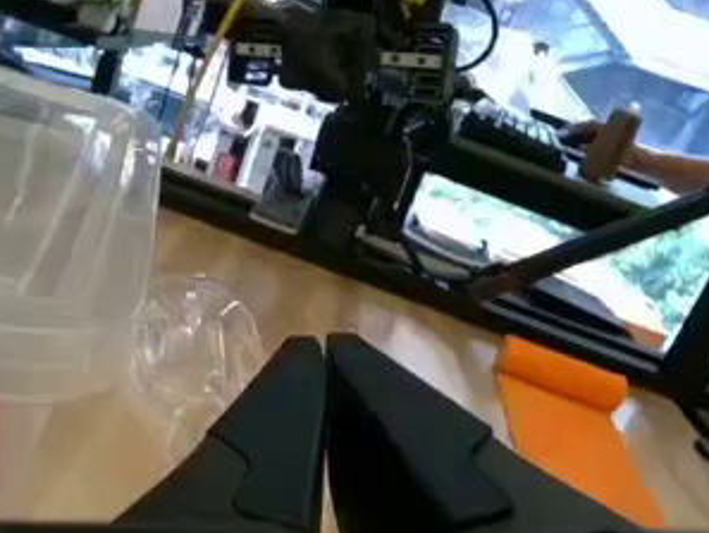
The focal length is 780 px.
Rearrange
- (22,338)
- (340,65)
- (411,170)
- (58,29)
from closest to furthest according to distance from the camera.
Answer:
(22,338)
(340,65)
(411,170)
(58,29)

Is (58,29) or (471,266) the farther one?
(58,29)

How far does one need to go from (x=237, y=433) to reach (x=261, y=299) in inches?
22.02

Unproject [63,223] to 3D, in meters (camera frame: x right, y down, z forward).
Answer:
(-0.084, -0.012, 0.212)

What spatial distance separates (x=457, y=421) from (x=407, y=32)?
22.89 inches

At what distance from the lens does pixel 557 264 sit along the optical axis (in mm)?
780

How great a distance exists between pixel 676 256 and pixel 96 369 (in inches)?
32.33

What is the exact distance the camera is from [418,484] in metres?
0.066

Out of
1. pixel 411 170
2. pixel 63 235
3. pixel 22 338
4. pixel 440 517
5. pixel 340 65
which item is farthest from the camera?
pixel 411 170

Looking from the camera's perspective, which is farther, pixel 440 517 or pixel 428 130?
pixel 428 130

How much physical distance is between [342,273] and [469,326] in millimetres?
130

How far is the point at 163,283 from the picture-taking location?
58.5 centimetres

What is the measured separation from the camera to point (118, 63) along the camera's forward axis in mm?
2379

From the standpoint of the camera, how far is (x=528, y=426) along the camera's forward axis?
0.591 metres

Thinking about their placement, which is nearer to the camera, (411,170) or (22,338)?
(22,338)

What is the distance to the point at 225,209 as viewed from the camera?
2.547 feet

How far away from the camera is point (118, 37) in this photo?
6.871 ft

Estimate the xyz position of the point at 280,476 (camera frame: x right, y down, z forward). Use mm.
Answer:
(-6, 18, 66)

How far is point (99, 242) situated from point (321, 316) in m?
0.442

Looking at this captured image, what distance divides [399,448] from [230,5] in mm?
1170

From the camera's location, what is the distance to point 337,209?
0.776 metres

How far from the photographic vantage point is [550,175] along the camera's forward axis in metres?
1.148

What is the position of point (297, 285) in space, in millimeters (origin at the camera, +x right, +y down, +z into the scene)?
(-53, 17, 690)
